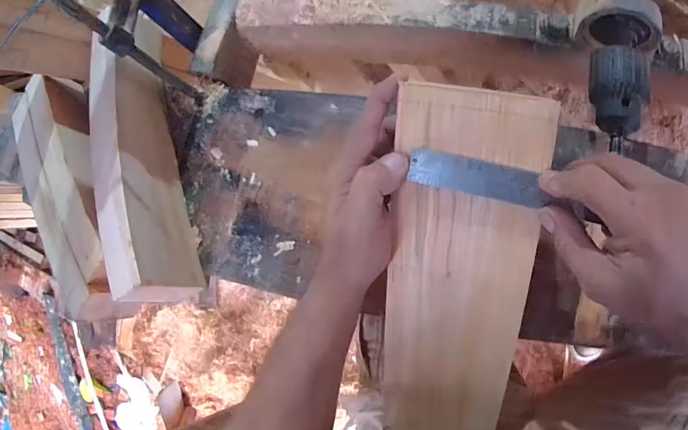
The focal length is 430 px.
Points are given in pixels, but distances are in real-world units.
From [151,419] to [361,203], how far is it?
1506mm

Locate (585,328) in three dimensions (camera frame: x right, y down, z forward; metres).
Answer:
(0.225, 0.110, 0.347)

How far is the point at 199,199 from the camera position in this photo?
0.51m

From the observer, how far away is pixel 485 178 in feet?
0.95

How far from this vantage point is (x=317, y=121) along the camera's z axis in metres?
0.48

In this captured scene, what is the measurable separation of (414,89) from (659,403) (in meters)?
0.47

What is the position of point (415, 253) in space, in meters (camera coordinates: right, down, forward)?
(0.055, 0.030, 0.328)

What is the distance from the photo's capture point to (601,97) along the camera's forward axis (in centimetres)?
33.7

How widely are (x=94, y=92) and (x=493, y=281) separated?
497mm

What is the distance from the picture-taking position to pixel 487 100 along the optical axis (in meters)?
0.27

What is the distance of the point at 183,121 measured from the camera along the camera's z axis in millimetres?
540

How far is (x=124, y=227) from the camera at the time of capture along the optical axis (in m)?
0.40

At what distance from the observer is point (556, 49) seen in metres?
0.42

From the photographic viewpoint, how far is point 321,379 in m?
0.33

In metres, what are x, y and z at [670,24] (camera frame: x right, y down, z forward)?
(0.857, -0.543, 0.828)
